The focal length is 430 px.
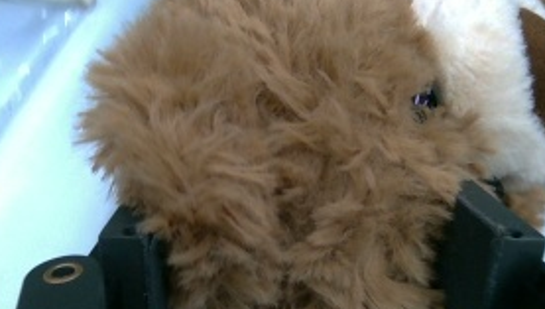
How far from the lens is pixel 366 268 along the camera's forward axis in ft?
0.26

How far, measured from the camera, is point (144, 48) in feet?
0.29

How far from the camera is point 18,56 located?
0.770 ft

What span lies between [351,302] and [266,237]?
1.9cm

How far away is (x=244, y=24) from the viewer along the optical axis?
0.292 ft

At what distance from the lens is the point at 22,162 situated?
198 mm

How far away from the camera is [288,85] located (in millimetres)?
84

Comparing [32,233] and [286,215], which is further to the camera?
[32,233]

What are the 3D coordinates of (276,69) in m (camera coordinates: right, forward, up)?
(0.001, 0.085, 0.017)

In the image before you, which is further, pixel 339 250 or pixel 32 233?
pixel 32 233

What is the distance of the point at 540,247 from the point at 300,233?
0.04 meters

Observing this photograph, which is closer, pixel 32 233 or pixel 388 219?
pixel 388 219

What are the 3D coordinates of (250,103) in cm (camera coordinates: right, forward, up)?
(-0.4, 8.3, 1.0)

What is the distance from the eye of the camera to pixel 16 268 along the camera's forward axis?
0.560ft

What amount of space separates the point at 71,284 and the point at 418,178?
0.06m

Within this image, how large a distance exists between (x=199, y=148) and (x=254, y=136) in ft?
0.04

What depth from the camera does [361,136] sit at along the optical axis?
8.1cm

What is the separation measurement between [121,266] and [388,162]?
0.05 m

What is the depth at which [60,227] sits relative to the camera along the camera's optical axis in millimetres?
181

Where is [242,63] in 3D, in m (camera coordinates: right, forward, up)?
(-0.006, 0.085, 0.018)
